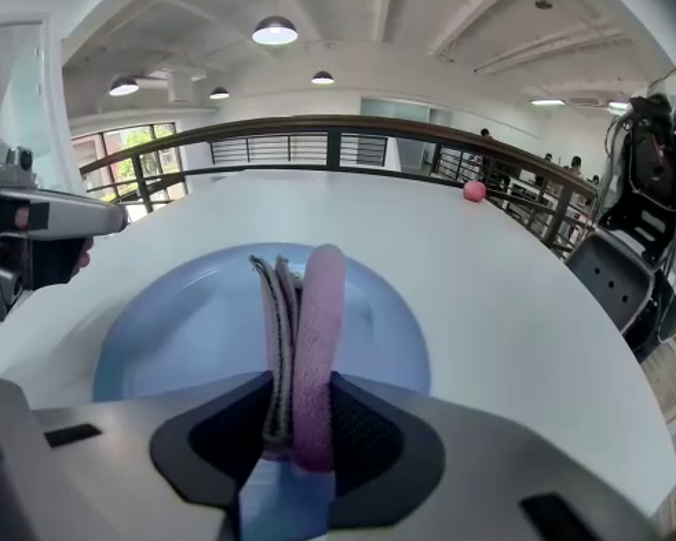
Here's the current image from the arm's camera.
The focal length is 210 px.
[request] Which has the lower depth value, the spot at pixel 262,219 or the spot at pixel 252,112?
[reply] Of the spot at pixel 262,219 and the spot at pixel 252,112, nearest the camera position is the spot at pixel 262,219.
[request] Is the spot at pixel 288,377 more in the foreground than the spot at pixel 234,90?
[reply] yes
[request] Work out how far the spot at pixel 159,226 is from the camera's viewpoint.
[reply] The distance from the camera to the spot at pixel 159,226 is 347 mm.
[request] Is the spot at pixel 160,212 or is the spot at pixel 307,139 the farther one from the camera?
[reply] In this photo, of the spot at pixel 160,212 and the spot at pixel 307,139, the more distant one is the spot at pixel 307,139.
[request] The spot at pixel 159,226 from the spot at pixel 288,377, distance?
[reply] In the real scene, the spot at pixel 159,226 and the spot at pixel 288,377 are separated by 467 mm, point to point.
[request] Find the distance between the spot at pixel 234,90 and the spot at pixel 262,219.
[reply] The segment joining the spot at pixel 234,90 and the spot at pixel 262,219 has a length of 6997 mm.
